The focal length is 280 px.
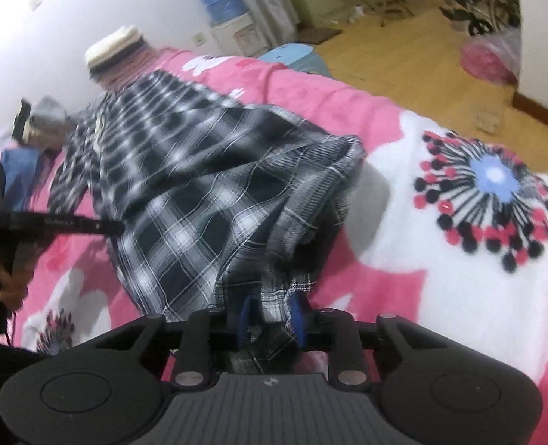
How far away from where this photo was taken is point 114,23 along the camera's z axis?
1.25 meters

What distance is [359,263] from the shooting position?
0.15m

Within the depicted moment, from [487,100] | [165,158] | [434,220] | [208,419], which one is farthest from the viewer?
[487,100]

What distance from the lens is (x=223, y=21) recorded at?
1500 mm

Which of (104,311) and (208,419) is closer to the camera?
(208,419)

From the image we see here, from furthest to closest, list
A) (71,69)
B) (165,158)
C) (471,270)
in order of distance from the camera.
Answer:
(71,69), (165,158), (471,270)

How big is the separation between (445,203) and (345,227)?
65 mm

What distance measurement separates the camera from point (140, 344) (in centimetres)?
6.6

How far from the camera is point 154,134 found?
13.87 inches

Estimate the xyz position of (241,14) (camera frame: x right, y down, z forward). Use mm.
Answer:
(-218, -1424, 1477)

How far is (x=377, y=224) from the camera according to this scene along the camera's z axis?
156 mm

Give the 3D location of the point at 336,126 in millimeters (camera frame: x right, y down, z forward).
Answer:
(53, -82, 220)

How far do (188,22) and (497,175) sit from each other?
82.99 inches

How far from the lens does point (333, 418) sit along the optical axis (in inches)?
1.67

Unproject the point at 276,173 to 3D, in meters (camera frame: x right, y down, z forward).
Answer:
(0.002, -0.038, 0.208)

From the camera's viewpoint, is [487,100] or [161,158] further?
[487,100]

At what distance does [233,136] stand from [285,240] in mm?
132

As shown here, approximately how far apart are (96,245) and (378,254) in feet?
1.03

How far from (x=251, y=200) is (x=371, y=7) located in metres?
2.36

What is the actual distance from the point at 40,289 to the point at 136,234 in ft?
0.82

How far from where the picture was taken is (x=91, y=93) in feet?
4.77

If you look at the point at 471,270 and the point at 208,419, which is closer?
the point at 208,419

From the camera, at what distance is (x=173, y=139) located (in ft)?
1.02
